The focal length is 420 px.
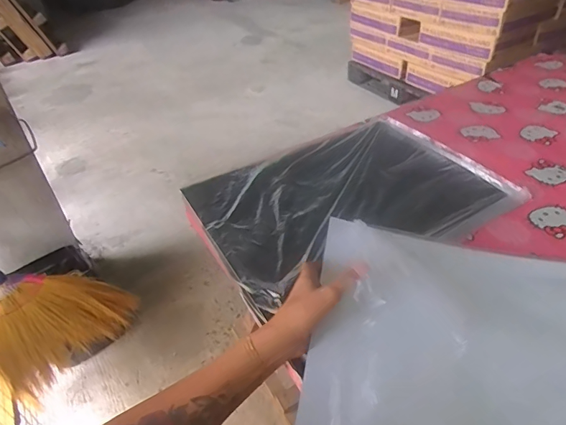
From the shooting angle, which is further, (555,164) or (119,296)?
(119,296)

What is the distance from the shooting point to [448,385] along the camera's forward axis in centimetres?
45.3

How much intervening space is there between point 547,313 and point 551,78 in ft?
3.126

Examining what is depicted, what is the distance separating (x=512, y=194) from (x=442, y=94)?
1.555 ft

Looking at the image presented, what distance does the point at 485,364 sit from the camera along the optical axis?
0.477 metres

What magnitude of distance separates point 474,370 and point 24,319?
1.344 meters

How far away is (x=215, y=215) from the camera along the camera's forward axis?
2.550 ft

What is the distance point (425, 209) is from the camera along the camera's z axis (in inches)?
29.30

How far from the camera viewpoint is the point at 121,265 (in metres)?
2.029

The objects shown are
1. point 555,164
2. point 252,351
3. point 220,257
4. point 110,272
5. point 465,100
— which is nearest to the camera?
point 252,351

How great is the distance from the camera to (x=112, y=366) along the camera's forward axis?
1657 millimetres

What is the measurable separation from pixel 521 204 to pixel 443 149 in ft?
0.690

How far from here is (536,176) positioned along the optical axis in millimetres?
830

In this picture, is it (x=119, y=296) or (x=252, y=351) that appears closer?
(x=252, y=351)

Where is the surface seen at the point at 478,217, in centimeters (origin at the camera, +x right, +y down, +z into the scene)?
(34.0, 0.9, 73.2)

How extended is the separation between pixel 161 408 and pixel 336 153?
63.9cm

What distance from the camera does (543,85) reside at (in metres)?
1.182

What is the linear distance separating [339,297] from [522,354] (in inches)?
8.99

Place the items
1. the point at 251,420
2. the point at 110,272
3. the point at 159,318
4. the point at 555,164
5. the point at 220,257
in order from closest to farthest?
the point at 220,257
the point at 555,164
the point at 251,420
the point at 159,318
the point at 110,272

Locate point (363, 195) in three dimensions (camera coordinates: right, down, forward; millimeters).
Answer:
(151, -32, 792)

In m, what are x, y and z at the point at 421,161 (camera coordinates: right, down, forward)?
(0.287, -0.105, 0.871)

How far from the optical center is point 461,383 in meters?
0.457

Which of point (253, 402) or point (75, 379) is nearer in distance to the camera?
point (253, 402)
